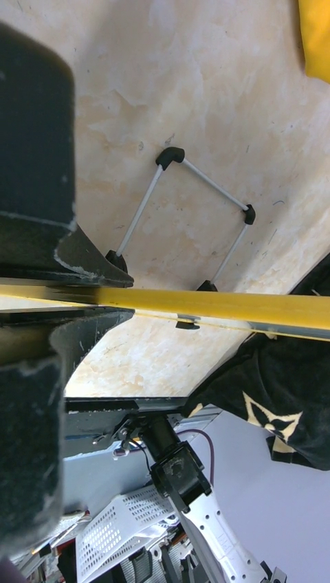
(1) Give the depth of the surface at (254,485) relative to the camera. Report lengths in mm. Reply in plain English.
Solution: Around 745mm.
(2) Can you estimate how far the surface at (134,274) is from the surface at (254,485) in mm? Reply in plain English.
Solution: Close to 713mm.
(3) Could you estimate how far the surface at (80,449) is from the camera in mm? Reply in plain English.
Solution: It's about 494mm away.
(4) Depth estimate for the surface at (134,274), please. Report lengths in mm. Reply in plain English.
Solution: Somewhere near 310mm.
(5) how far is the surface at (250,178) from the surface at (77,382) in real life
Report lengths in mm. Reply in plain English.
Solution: Close to 318mm.
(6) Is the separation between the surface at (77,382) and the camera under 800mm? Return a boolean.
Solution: True
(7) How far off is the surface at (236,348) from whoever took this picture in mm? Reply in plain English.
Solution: Maybe 608mm.
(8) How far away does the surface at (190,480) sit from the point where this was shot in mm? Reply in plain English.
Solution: About 499mm.
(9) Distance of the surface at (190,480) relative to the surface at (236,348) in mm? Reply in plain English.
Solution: Best guess: 253mm.
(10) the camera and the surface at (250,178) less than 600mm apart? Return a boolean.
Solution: True
